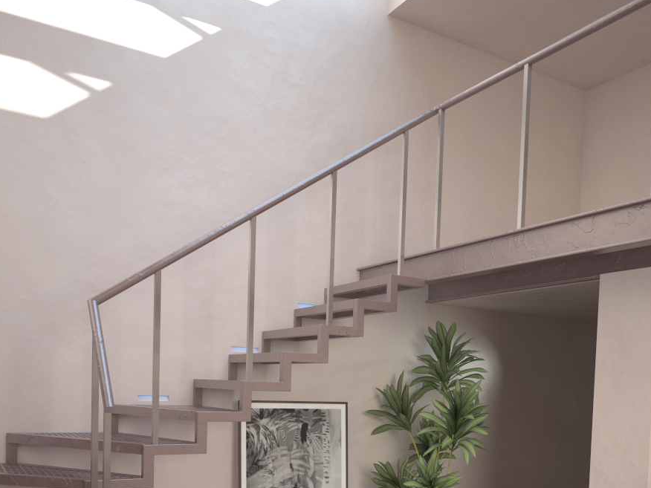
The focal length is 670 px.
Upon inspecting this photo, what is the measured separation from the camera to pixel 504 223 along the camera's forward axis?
6.33 m

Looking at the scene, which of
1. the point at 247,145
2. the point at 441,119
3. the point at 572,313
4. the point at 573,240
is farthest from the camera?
the point at 572,313

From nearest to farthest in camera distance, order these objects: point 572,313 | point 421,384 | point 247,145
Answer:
point 247,145, point 421,384, point 572,313

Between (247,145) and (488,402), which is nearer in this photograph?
(247,145)

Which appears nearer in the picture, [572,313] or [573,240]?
[573,240]

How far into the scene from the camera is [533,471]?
20.0ft

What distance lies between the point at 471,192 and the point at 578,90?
1770mm

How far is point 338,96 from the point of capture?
18.5 feet

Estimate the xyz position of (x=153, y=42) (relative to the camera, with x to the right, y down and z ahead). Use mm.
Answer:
(-1120, -1269, 4994)

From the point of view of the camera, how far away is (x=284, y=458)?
4770 millimetres

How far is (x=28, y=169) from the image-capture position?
446 centimetres

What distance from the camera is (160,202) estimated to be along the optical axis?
482 cm

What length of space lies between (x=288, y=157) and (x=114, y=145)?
125 centimetres

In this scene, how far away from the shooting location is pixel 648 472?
3.47m

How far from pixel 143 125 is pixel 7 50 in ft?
2.74

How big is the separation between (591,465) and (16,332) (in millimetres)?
3602

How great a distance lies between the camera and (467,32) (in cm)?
616

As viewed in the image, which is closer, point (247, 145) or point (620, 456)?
point (620, 456)

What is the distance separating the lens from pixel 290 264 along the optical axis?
521 centimetres

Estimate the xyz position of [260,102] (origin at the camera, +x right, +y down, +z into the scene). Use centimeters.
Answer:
(-46, -97, 531)

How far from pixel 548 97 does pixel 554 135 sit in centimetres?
34

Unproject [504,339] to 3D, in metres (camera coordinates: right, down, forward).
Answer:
(1.65, 0.86, 6.14)

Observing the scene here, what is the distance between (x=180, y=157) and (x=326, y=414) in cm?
208
